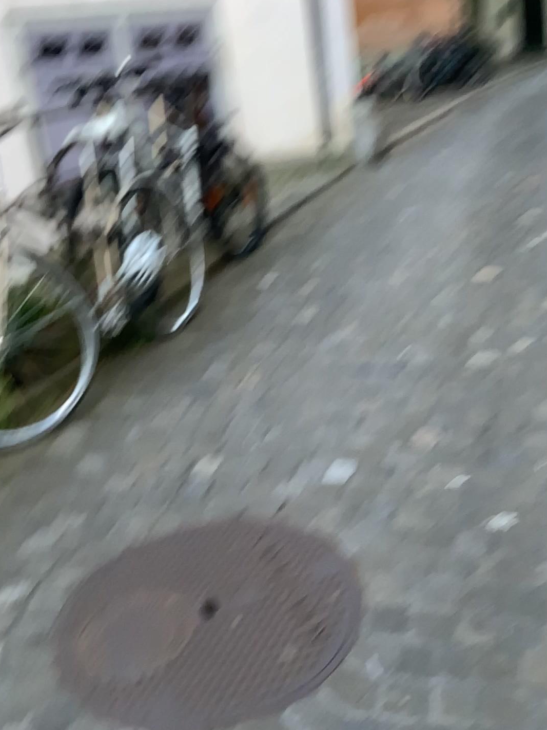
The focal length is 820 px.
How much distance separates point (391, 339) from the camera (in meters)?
3.46

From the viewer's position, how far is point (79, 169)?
370 cm

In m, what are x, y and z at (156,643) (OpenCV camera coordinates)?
(-0.27, 0.64, 1.93)

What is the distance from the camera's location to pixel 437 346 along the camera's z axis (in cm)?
331

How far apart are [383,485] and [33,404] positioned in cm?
149

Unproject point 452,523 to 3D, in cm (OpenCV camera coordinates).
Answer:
(48, 42, 219)

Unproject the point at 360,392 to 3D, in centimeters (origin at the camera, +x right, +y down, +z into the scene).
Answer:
(32, 10, 302)

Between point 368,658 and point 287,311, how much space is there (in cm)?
233

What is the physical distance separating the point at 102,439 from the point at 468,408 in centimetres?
129

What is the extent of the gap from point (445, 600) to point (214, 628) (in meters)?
0.54

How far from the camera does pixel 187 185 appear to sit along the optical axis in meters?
4.12

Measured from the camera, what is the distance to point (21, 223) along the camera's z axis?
310 cm

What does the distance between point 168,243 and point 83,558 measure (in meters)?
1.82

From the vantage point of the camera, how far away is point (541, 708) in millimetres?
1593

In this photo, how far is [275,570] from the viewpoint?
2.13 meters

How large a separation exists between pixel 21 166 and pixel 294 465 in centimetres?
141

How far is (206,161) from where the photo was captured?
182 inches

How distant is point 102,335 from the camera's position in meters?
3.48
